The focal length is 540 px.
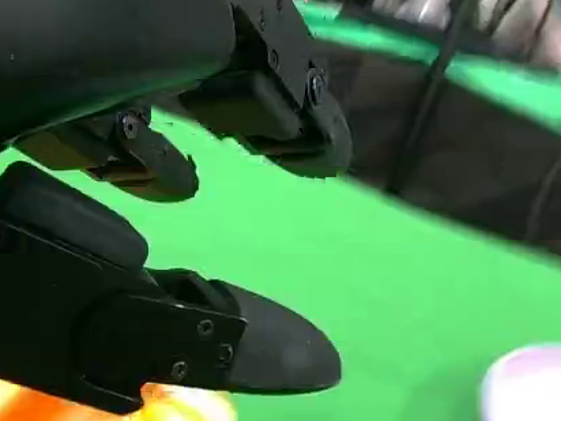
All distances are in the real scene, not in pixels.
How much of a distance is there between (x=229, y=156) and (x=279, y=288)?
9.83 inches

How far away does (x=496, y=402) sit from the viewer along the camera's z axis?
0.282 meters

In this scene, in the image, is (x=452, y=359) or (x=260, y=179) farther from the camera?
(x=260, y=179)

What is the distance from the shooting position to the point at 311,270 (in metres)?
0.403

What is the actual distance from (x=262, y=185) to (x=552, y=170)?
2.067 feet

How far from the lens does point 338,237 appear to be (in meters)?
0.465

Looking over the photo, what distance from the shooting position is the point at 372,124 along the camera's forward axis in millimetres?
1023

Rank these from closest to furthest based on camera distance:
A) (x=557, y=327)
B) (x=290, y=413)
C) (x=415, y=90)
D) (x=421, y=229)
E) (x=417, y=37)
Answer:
(x=290, y=413) → (x=557, y=327) → (x=421, y=229) → (x=415, y=90) → (x=417, y=37)

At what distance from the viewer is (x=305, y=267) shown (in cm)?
40.6

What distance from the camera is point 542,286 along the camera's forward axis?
0.473 meters

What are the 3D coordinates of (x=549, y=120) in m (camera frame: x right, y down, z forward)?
(0.443, -0.149, 0.912)

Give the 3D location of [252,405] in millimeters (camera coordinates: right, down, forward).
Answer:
(-14, 97, 266)

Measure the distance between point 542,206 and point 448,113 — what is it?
0.759 feet

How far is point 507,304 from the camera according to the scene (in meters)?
0.429

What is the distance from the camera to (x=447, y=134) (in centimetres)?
98.4

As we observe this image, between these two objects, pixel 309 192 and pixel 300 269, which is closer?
pixel 300 269

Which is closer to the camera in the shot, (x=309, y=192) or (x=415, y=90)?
(x=309, y=192)

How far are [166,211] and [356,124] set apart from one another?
26.23 inches

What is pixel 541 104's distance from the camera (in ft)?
3.137

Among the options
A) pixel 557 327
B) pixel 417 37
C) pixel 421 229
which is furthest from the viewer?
pixel 417 37

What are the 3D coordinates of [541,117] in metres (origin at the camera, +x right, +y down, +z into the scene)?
(0.431, -0.155, 0.915)

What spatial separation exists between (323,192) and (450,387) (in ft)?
0.897

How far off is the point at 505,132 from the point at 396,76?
0.209m
